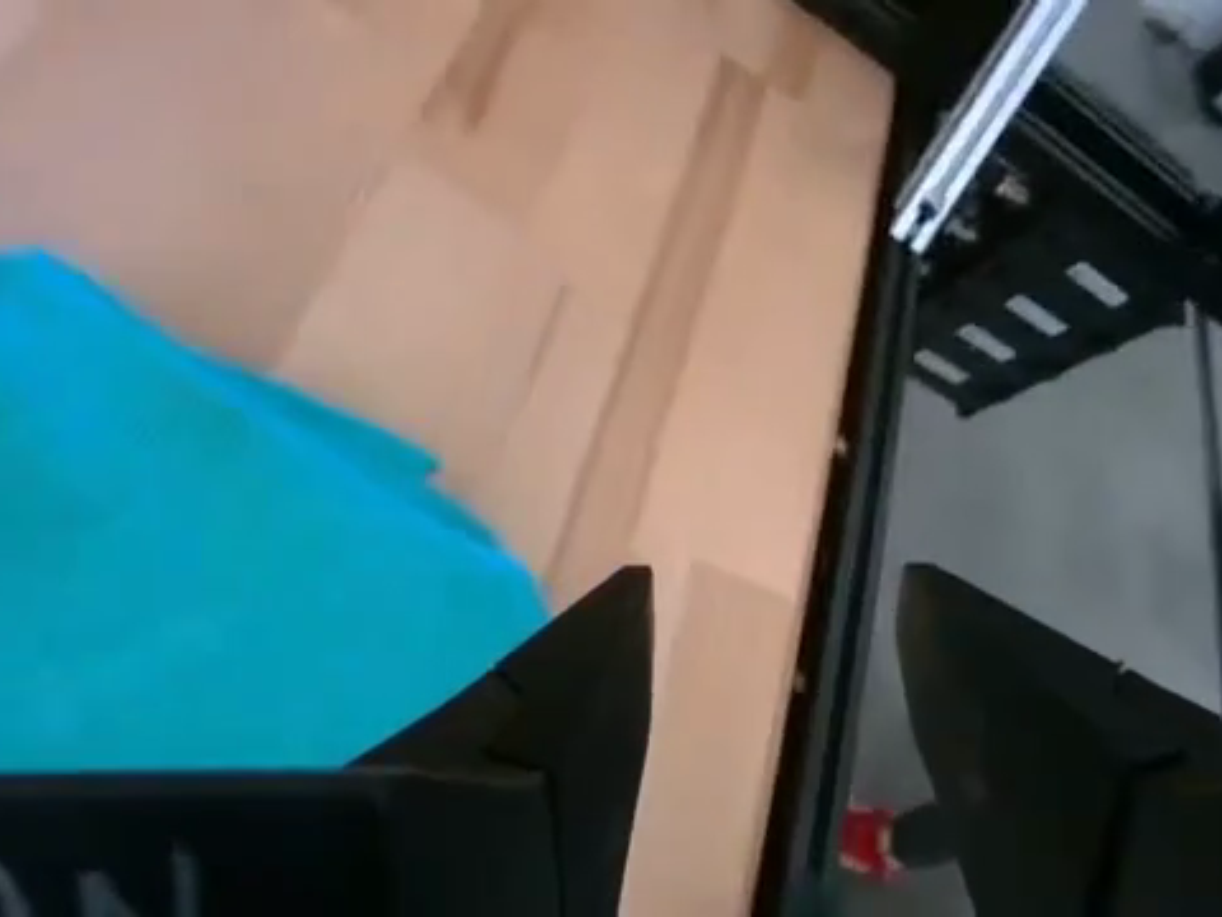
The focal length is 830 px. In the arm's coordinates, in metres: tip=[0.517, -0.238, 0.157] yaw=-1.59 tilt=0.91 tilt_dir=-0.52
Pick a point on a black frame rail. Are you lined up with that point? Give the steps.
Black frame rail: pixel (856, 510)
Spot straight below the gripper: (453, 725)
Gap right in the picture ≈ 0.140 m
Gap up in the picture ≈ 0.086 m
Picture right, in the arm's axes = (cos(yaw), sin(yaw)) = (cos(-1.59), sin(-1.59)) = (-0.019, -1.000)
Picture up, in the arm's axes = (-sin(yaw), cos(yaw)) = (1.000, -0.019)
Move = gap right × picture right + gap up × picture up = 0.140 × (-0.019, -1.000) + 0.086 × (1.000, -0.019) = (0.083, -0.142) m
Target = tip + move = (0.517, -0.238) + (0.083, -0.142) = (0.600, -0.380) m
Length of the move = √(0.083² + (-0.142)²) = 0.164 m
Lined up (within 0.02 m)? 0.164 ≥ 0.02, so no
